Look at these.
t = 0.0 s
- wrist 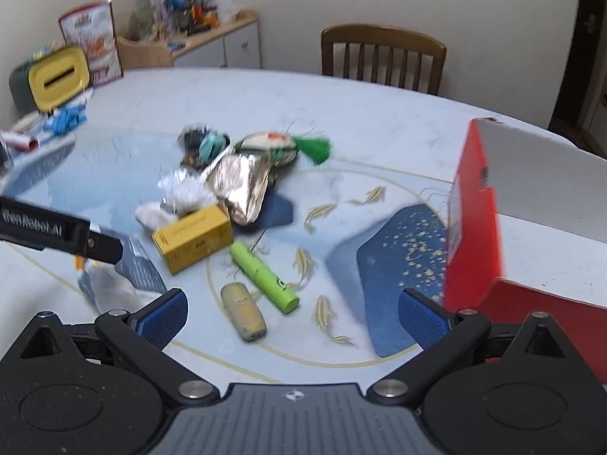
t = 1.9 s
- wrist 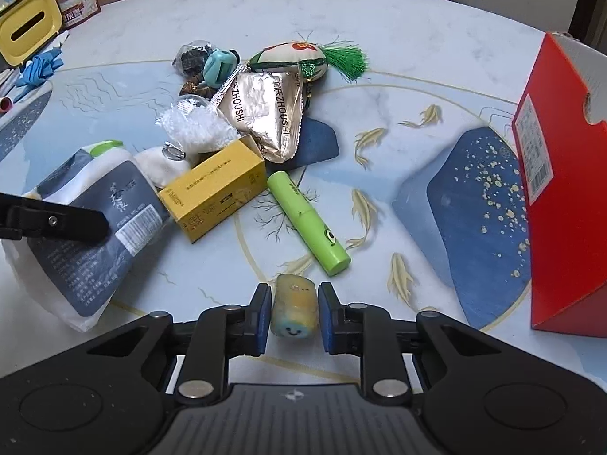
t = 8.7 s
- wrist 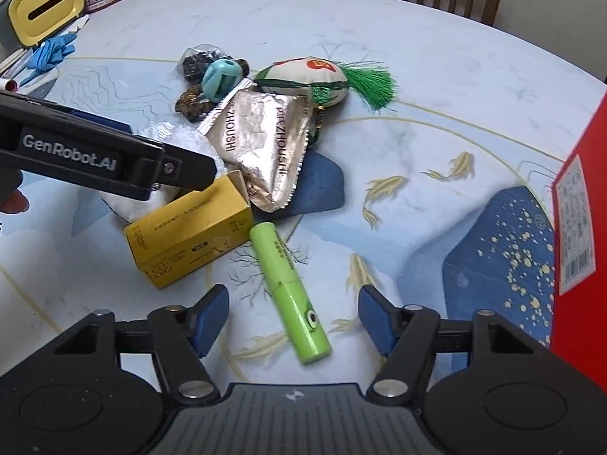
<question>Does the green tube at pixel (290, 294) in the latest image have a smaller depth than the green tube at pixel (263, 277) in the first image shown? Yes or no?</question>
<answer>Yes.</answer>
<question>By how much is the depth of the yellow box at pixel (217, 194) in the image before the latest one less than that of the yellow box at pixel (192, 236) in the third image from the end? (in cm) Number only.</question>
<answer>7.6</answer>
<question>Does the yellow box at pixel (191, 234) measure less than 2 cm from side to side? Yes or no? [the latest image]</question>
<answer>No.</answer>
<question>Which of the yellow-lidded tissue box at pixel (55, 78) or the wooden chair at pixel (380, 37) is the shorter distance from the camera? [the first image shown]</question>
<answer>yellow-lidded tissue box</answer>
